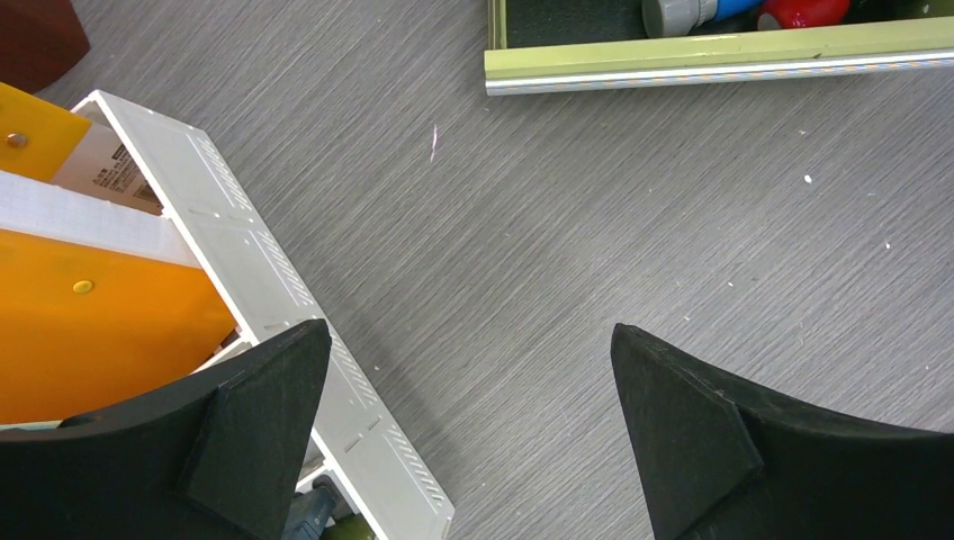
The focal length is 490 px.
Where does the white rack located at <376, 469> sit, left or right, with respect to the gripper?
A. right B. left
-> B
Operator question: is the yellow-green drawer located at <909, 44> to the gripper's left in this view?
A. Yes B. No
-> B
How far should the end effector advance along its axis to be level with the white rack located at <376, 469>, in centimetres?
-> 1.0 cm.
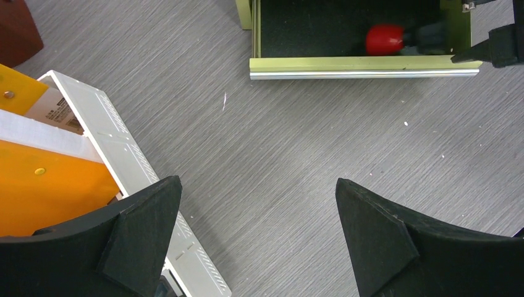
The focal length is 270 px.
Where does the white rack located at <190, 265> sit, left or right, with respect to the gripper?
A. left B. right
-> A
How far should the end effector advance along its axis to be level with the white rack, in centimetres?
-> 0.9 cm.
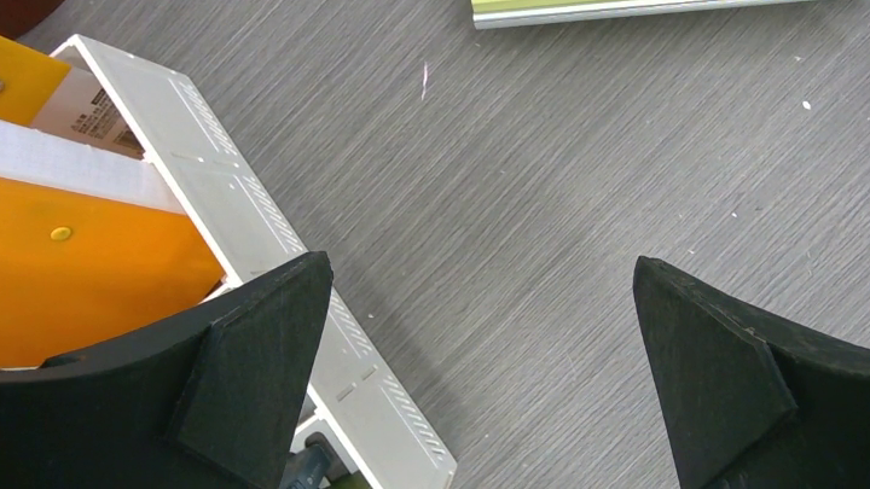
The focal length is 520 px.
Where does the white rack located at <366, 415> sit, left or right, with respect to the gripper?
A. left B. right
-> A
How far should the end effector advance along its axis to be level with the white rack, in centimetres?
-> 1.0 cm.
